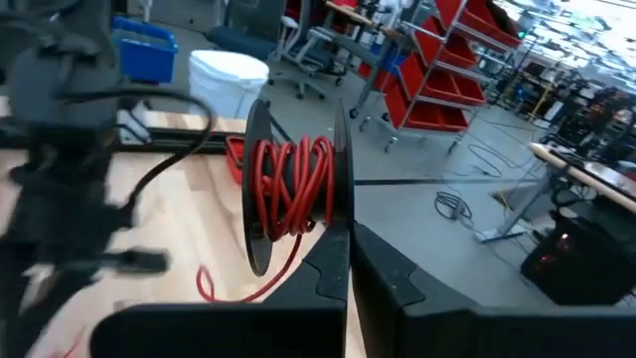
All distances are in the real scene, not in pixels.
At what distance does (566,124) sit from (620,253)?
3.847m

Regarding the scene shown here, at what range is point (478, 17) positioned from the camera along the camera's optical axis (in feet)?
8.912

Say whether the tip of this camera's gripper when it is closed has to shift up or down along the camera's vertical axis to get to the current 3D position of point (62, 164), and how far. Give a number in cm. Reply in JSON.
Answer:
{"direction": "up", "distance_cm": 3.1}

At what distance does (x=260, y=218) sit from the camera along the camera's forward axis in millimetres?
120

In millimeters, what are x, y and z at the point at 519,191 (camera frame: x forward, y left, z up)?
(3367, -2102, -112)

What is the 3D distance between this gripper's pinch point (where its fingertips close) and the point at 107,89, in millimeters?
220

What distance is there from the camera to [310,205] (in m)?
0.120

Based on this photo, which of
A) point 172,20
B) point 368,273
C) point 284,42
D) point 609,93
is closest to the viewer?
point 368,273

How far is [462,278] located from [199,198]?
1.840m

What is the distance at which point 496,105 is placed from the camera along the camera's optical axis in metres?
5.725

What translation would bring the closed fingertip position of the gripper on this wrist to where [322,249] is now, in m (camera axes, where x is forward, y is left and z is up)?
(-0.028, 0.010, 0.001)

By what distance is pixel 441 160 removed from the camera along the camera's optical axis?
11.536 feet

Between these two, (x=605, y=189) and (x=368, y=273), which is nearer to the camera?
(x=368, y=273)

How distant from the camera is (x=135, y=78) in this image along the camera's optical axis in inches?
72.32

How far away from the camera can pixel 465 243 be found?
7.546ft

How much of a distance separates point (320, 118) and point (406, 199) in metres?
1.276

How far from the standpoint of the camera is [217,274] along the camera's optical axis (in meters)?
0.462

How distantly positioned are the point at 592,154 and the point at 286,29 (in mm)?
2675

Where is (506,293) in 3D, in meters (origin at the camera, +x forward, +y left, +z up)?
(1.981, -1.158, -0.701)

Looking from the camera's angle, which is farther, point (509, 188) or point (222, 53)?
point (509, 188)

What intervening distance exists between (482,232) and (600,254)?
714mm

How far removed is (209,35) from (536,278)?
9.901ft

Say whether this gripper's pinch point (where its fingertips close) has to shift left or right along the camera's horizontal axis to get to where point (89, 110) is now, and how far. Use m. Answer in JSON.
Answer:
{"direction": "left", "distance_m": 0.170}

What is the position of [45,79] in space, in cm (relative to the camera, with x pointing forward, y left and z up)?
(21.0, 18.1, 6.7)

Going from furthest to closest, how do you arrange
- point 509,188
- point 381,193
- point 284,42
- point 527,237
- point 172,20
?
point 172,20 > point 509,188 > point 284,42 > point 527,237 > point 381,193

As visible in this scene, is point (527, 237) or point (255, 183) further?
point (527, 237)

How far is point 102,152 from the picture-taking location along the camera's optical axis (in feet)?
0.885
